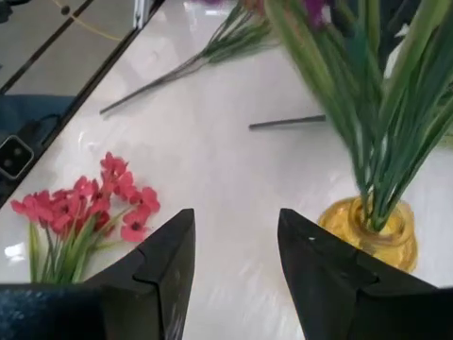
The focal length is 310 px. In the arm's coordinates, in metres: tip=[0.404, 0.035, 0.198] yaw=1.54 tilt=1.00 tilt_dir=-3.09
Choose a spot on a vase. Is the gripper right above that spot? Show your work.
Vase: at (374, 236)
Where the gripper would land: (251, 325)
Gap right in the picture ≈ 0.072 m
Gap up in the picture ≈ 0.022 m
Picture right, in the arm's axes = (cos(yaw), sin(yaw)) = (cos(1.54), sin(1.54)) = (0.031, 1.000)
Picture up, in the arm's axes = (-sin(yaw), cos(yaw)) = (-1.000, 0.031)
Move = gap right · picture right + gap up · picture up = 0.072 · (0.031, 1.000) + 0.022 · (-1.000, 0.031) = (-0.020, 0.073) m
New position = tip + move = (0.404, 0.035) + (-0.020, 0.073) = (0.384, 0.108) m
Length of the move = √((-0.020)² + 0.073²) = 0.076 m
Lined up (within 0.02 m)? 0.076 ≥ 0.02, so no
